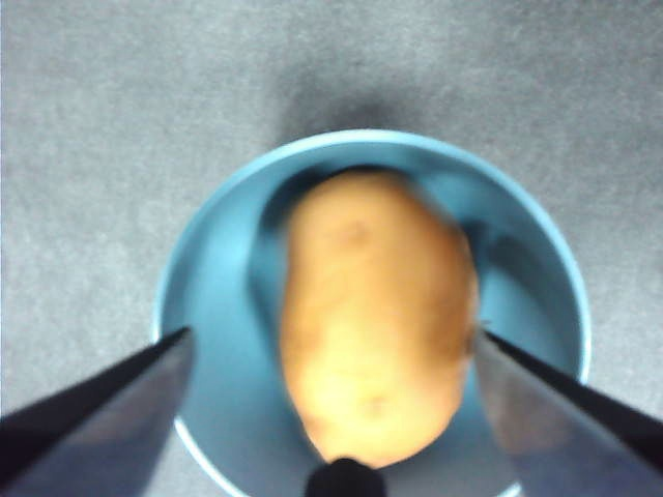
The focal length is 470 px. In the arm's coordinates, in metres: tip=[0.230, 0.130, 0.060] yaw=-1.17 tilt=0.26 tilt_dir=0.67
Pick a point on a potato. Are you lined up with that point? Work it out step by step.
Potato: at (375, 326)
Going straight down, the gripper lands at: (339, 337)
Error right in the picture ≈ 0.010 m
Error up in the picture ≈ 0.006 m
Picture right, in the arm's axes = (cos(yaw), sin(yaw)) = (cos(-1.17), sin(-1.17)) = (0.390, -0.921)
Picture up, in the arm's axes = (-sin(yaw), cos(yaw)) = (0.921, 0.390)
Move = error right × picture right + error up × picture up = 0.010 × (0.390, -0.921) + 0.006 × (0.921, 0.390) = (0.009, -0.007) m
Target = tip + move = (0.230, 0.130) + (0.009, -0.007) = (0.239, 0.123) m
Distance to move = √(0.009² + (-0.007)²) = 0.011 m
Lined up (within 0.02 m)? 0.011 < 0.02, so yes
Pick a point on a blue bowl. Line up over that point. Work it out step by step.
Blue bowl: at (223, 300)
Going straight down, the gripper lands at: (339, 337)
Error right in the picture ≈ -0.041 m
Error up in the picture ≈ 0.004 m
Picture right, in the arm's axes = (cos(yaw), sin(yaw)) = (cos(-1.17), sin(-1.17)) = (0.390, -0.921)
Picture up, in the arm's axes = (-sin(yaw), cos(yaw)) = (0.921, 0.390)
Move = error right × picture right + error up × picture up = -0.041 × (0.390, -0.921) + 0.004 × (0.921, 0.390) = (-0.012, 0.039) m
Target = tip + move = (0.230, 0.130) + (-0.012, 0.039) = (0.218, 0.169) m
Distance to move = √((-0.012)² + 0.039²) = 0.041 m
Lined up already (within 0.02 m)? 0.041 ≥ 0.02, so no
